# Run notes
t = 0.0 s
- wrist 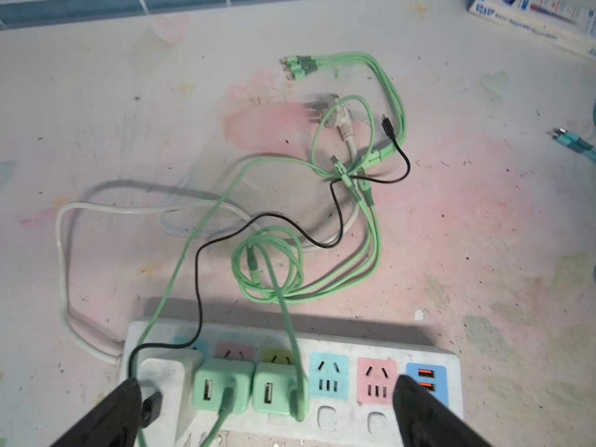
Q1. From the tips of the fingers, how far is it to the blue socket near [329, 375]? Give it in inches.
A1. About 6.1 in.

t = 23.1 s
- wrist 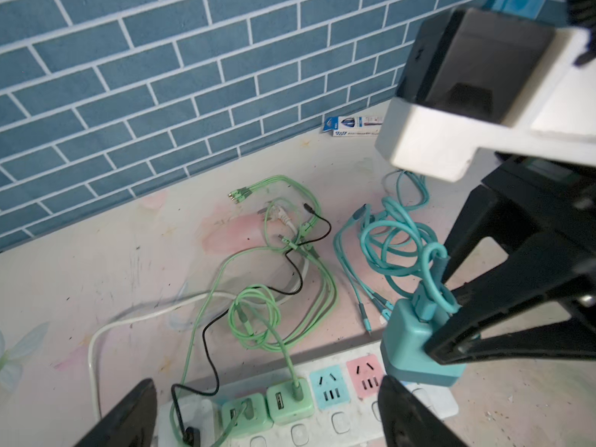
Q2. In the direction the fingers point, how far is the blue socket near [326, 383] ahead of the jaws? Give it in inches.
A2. About 4.7 in.

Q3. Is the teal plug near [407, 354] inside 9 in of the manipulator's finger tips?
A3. Yes.

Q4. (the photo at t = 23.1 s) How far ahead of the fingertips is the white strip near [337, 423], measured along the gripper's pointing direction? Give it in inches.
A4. About 3.5 in.

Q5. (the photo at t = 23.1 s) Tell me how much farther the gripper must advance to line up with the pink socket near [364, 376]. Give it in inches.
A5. About 4.8 in.

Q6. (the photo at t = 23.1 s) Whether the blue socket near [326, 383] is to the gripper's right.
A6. Yes.

